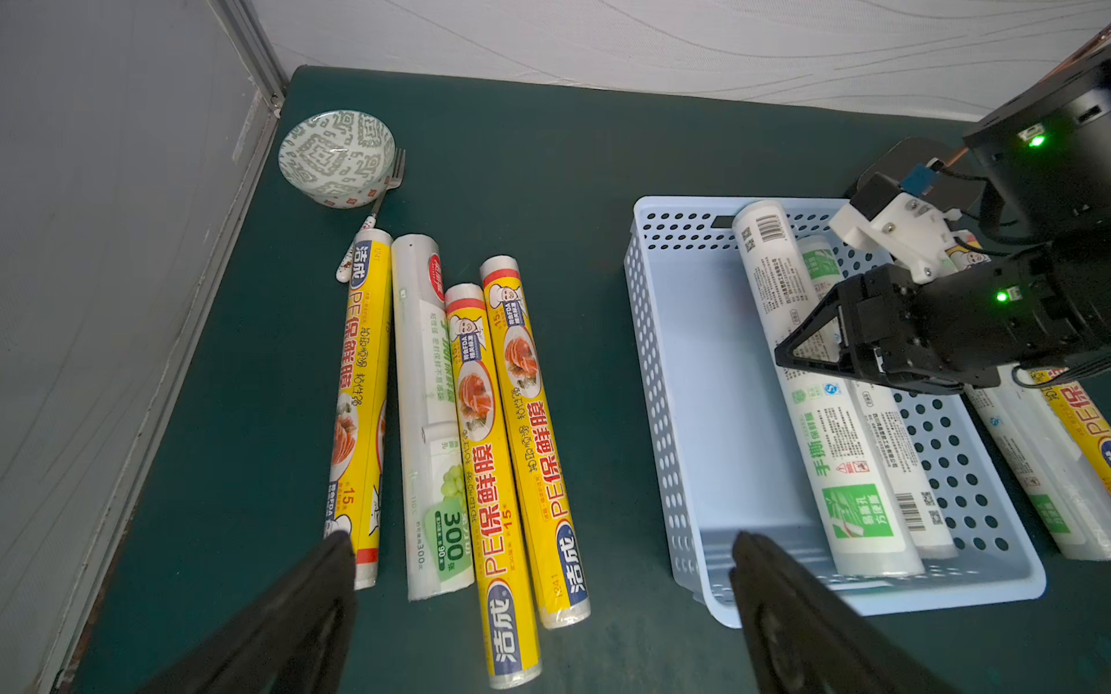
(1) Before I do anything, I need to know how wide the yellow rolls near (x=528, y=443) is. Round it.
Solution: about 0.04 meters
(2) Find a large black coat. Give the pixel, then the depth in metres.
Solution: not in this picture
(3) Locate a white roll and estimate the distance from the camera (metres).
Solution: (x=843, y=443), 0.31 meters
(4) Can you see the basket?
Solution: yes
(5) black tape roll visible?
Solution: no
